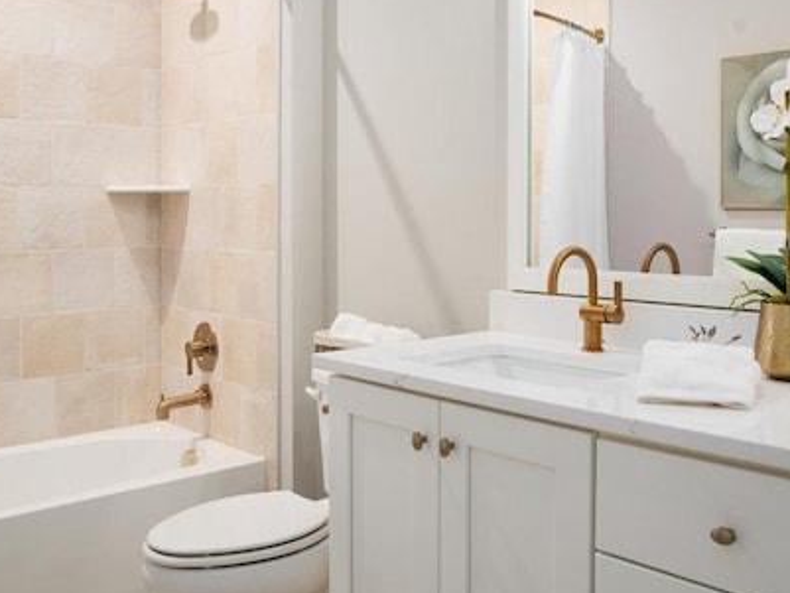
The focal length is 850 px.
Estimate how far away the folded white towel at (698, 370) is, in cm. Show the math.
Edge pixels: (638, 370), (760, 379)
Physical span ≈ 18.8 cm
Span in the image = √((760 - 638)² + (379 - 370)²) = 122 px
Distance from the camera = focal length × physical span / span in the image = 850 × 18.8 / 122 = 131.0 cm
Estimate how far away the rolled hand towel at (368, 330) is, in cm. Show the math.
Edge pixels: (332, 321), (419, 338)
Physical span ≈ 23.4 cm
Span in the image = √((419 - 332)² + (338 - 321)²) = 89 px
Distance from the camera = focal length × physical span / span in the image = 850 × 23.4 / 89 = 223.5 cm
